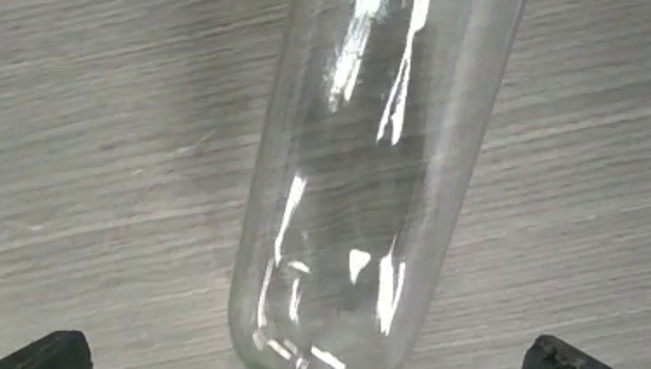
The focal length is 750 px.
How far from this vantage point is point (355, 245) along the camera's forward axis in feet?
0.804

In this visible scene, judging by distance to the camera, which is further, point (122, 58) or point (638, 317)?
point (638, 317)

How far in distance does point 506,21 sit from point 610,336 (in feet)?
0.372

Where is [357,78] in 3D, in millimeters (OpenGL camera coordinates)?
(10, 31, -231)

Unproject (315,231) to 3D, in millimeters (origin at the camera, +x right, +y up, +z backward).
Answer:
(-3, -16, -244)

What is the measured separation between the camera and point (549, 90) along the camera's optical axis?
0.234 meters

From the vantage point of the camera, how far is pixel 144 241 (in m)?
0.246

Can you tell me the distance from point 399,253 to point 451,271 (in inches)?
0.75

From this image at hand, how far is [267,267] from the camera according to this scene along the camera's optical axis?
0.248 metres

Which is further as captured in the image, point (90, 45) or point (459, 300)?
point (459, 300)

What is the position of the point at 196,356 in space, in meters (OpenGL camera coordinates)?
(-0.045, -0.060, -0.257)

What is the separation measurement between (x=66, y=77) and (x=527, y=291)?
164mm

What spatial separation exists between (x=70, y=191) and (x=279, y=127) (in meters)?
0.071

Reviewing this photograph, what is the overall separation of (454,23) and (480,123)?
0.104ft

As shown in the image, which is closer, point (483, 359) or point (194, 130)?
point (194, 130)

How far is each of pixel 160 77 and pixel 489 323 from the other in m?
0.135

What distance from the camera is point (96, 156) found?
0.238 meters

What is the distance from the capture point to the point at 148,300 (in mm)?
251

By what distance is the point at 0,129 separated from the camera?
0.774ft

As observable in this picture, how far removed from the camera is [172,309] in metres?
0.252

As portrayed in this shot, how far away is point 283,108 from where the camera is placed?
234 mm
